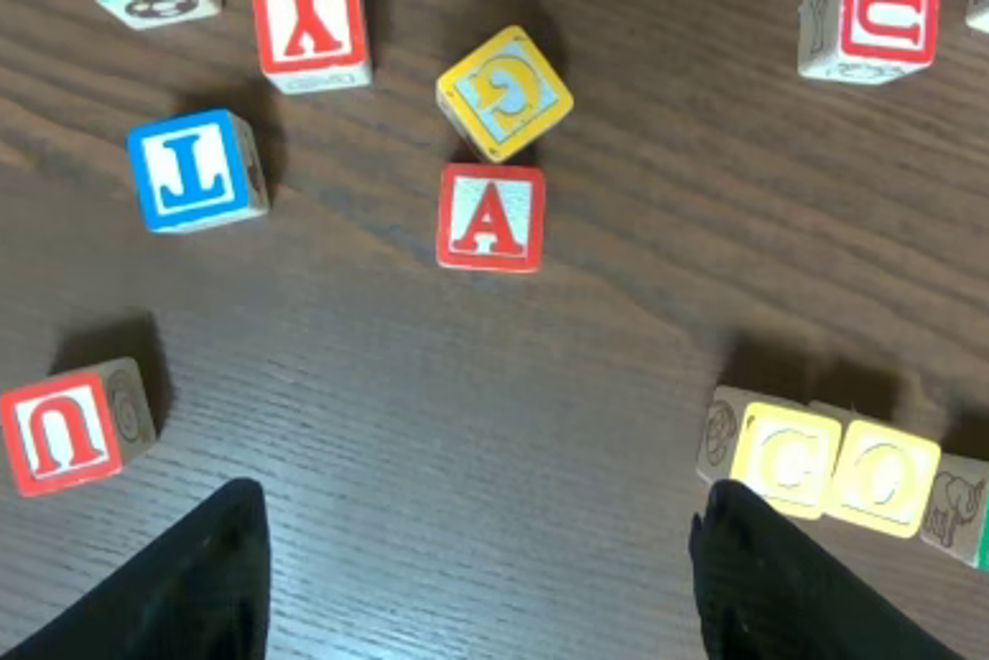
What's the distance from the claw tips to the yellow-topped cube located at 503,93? 0.164 m
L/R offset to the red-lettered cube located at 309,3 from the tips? left by 0.048 m
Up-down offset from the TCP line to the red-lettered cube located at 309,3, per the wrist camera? up by 0.027 m
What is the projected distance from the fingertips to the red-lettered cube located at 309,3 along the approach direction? 0.173 m
